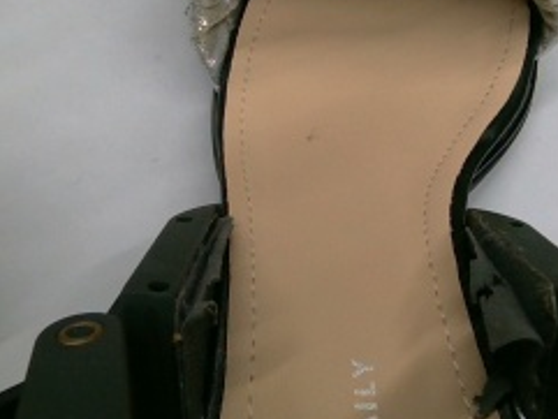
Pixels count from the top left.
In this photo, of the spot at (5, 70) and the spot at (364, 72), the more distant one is the spot at (5, 70).
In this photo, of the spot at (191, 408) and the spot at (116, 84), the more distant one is the spot at (116, 84).
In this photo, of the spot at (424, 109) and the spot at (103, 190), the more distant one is the spot at (103, 190).
